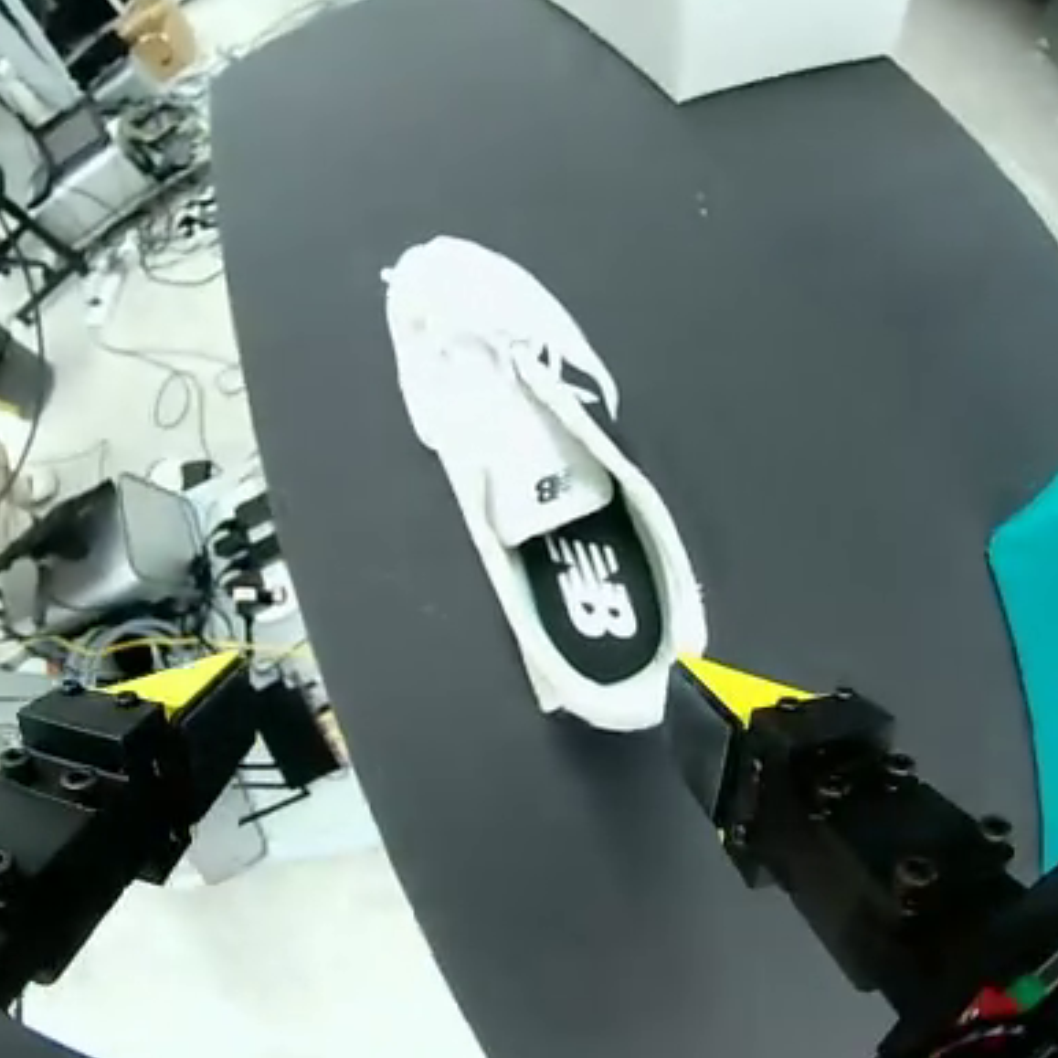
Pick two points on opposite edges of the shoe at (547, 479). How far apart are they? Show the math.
Actual size ≈ 7.5 cm
Edge pixels: (464, 518), (618, 448)
Size in the image = √((618 − 464)² + (518 − 448)²) = 169 px
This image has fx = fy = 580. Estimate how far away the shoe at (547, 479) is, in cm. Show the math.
Distance from the camera = focal length × actual size ÷ size in the image = 580 × 7.5 ÷ 169 = 25.7 cm
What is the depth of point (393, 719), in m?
0.31
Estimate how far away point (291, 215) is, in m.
0.44
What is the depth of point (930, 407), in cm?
28.6
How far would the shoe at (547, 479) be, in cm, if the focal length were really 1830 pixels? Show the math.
Distance from the camera = focal length × actual size ÷ size in the image = 1830 × 7.5 ÷ 169 = 81.2 cm
